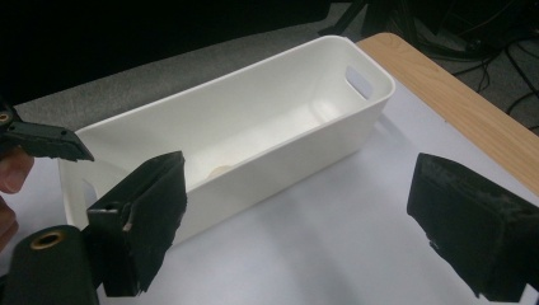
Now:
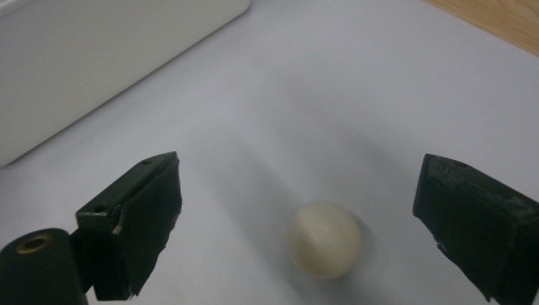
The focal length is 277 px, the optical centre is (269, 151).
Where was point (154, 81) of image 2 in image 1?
[276, 200]
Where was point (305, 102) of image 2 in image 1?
[407, 254]
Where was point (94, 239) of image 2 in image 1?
on the gripper
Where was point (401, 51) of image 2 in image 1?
hidden
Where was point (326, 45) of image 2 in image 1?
hidden
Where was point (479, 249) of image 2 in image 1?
on the gripper
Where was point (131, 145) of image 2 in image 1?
[257, 260]
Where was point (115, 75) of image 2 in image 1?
[255, 198]
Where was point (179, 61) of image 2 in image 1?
[298, 185]
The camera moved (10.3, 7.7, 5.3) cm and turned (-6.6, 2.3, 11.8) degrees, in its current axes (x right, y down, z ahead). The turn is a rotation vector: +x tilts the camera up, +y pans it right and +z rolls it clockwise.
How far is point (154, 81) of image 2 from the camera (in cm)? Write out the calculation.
In image 1: (276, 200)
Lens distortion: small
Corrected for the turn = (276, 200) rotated by (6.6, -2.3, -11.8) degrees = (271, 167)
Parallax in x = 271 - 154 = 117 px
Pixels from centre = 271 - 269 = 2 px
Depth = (focal length * move right - pixels from centre * move ahead) / parallax = (277 * 10.3 - 2 * 5.3) / 117 = (2853.1 - 10.6) / 117 = 2842.5 / 117 = 24.3 cm
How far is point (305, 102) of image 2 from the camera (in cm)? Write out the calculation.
In image 1: (407, 254)
Lens distortion: small
Corrected for the turn = (407, 254) rotated by (6.6, -2.3, -11.8) degrees = (404, 190)
Parallax in x = 404 - 305 = 99 px
Pixels from centre = 404 - 269 = 135 px
Depth = (focal length * move right - pixels from centre * move ahead) / parallax = (277 * 10.3 - 135 * 5.3) / 99 = (2853.1 - 715.5) / 99 = 2137.6 / 99 = 21.6 cm
